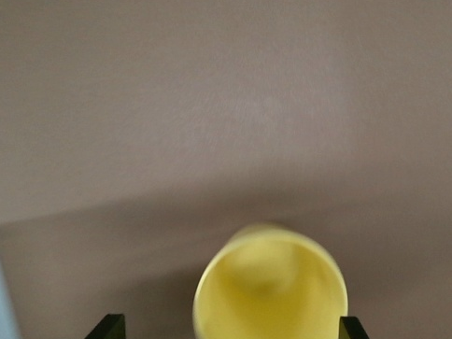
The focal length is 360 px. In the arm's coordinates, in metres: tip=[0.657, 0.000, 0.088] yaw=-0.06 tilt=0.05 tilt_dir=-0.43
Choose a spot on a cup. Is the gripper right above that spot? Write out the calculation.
Cup: at (270, 304)
Going straight down, the gripper lands at: (236, 259)
Error right in the picture ~ 0.022 m
Error up in the picture ~ -0.032 m
Picture right, in the arm's axes = (cos(yaw), sin(yaw)) = (cos(-0.06), sin(-0.06)) = (0.998, -0.060)
Picture up, in the arm's axes = (-sin(yaw), cos(yaw)) = (0.060, 0.998)
Move = error right * picture right + error up * picture up = 0.022 * (0.998, -0.060) + (-0.032) * (0.060, 0.998) = (0.020, -0.033) m
Target = tip + move = (0.657, 0.000) + (0.020, -0.033) = (0.677, -0.033) m
Distance to move = sqrt(0.020**2 + (-0.033)**2) = 0.039 m
Lined up (within 0.02 m)? 0.039 >= 0.02, so no
